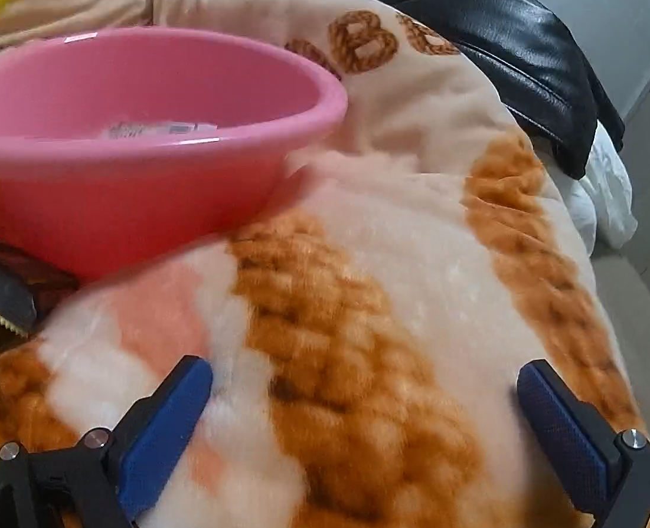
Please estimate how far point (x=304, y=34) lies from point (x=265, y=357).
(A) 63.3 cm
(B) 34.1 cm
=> B
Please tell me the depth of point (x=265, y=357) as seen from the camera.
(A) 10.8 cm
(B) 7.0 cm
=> A
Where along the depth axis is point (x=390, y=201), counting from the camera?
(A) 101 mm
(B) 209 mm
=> B
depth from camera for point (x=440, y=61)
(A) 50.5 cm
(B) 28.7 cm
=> B
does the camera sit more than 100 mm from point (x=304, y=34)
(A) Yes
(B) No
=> A
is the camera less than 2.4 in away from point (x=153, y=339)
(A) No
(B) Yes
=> A
